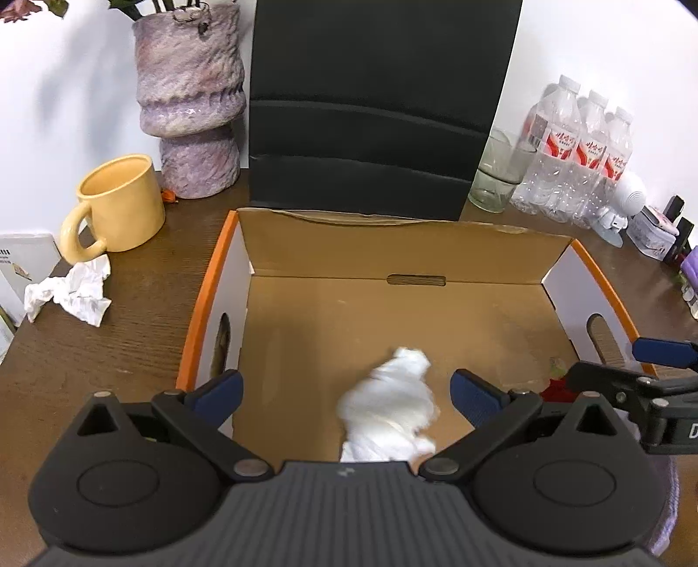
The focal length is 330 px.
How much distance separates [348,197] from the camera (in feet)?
1.203

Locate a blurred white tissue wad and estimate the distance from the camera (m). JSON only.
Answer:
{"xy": [388, 410], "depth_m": 0.210}

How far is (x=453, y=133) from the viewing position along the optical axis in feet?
0.999

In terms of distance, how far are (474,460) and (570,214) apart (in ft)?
1.804

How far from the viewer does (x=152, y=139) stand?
15.90 inches

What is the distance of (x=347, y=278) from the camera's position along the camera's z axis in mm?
301

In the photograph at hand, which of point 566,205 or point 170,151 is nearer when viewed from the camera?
point 170,151

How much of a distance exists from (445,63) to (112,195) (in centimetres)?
35.2

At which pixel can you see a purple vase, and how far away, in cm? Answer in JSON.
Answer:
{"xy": [192, 96], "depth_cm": 26.7}

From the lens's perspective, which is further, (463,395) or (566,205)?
(566,205)

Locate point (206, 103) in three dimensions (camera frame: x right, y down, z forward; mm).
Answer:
(-151, -203, 283)

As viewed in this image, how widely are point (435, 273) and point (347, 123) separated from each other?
17.8cm

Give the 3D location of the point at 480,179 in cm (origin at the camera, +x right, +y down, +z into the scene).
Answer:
(18.4, -15.7, 40.6)

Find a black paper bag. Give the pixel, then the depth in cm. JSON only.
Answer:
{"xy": [375, 104], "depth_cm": 29.0}

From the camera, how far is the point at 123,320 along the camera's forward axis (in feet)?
0.793

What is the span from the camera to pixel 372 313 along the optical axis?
278 millimetres

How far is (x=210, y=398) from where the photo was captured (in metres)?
0.107

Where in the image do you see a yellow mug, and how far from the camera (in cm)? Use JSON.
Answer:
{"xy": [119, 203], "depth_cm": 26.1}

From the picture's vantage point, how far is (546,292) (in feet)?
1.043

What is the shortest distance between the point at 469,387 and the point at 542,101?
0.446 metres
